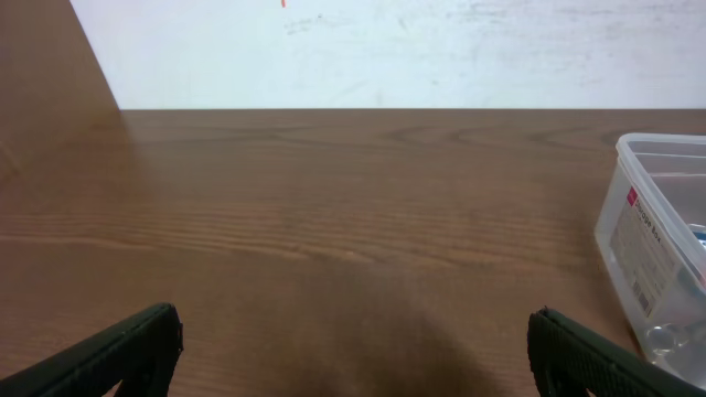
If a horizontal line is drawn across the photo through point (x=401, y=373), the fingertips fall above it.
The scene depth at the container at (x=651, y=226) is 22.4 centimeters.
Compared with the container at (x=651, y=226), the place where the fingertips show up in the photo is lower.
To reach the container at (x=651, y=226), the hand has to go right.
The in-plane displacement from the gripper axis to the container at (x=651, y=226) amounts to 18.8 centimeters to the right and 4.2 centimeters down.
